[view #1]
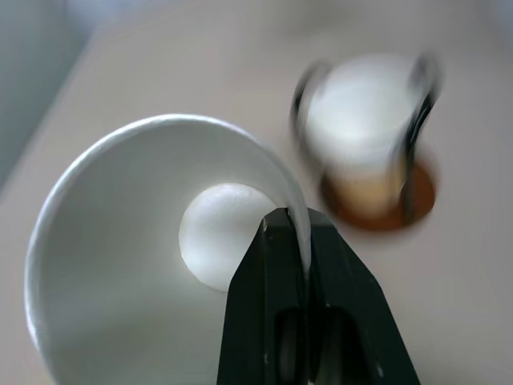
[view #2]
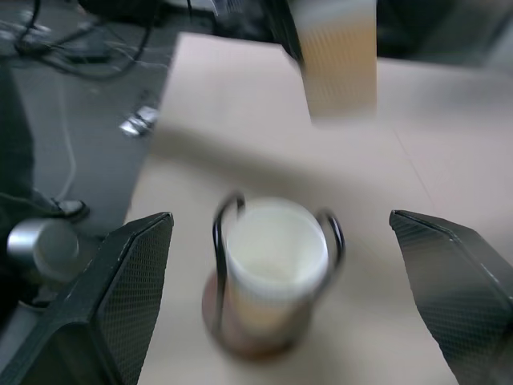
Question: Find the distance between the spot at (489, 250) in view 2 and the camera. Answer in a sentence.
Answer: I'd say 7.0cm.

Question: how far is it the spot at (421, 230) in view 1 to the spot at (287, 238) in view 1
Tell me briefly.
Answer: ~24.3cm

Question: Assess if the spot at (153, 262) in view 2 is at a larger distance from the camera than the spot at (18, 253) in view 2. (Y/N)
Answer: N

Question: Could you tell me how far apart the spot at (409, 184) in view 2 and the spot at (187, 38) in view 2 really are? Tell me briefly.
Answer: Around 53.6cm, point to point.

